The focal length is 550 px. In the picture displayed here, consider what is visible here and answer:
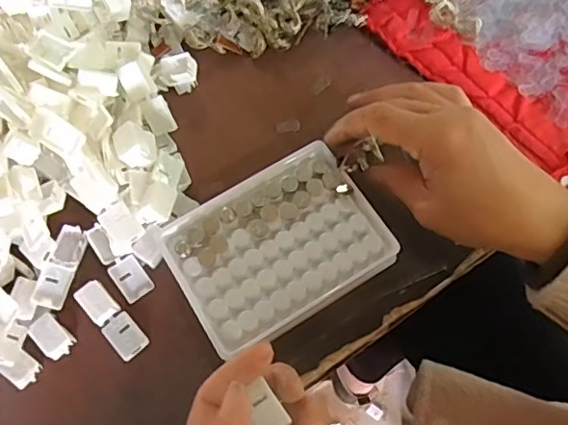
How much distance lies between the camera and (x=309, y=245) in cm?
35.4

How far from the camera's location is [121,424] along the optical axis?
0.341 meters

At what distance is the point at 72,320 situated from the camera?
0.362 metres

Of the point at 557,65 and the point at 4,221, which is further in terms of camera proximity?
the point at 557,65

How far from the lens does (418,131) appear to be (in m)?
0.310

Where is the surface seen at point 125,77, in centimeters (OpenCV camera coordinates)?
(-10.8, -9.3, 38.0)

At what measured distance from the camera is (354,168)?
0.368 metres

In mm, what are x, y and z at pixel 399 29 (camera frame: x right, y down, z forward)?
(90, -144, 435)

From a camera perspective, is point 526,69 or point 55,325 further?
point 526,69

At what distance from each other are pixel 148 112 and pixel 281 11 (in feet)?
0.424

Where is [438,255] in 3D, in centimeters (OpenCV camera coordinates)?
(10.4, 2.9, 37.2)

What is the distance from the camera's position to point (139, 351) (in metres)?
0.354

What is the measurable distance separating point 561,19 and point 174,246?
343mm

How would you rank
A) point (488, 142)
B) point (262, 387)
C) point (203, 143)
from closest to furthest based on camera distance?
1. point (262, 387)
2. point (488, 142)
3. point (203, 143)

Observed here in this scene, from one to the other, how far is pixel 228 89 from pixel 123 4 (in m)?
0.097

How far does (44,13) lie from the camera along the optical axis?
36.7cm

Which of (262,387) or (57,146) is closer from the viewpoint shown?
(262,387)

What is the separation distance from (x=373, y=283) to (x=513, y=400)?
147 millimetres

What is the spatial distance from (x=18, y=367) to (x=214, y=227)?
14.7 cm

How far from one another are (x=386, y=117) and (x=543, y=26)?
20.3 centimetres

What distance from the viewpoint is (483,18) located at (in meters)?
0.433

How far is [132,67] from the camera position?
14.83 inches

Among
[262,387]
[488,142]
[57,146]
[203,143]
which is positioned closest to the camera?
[262,387]
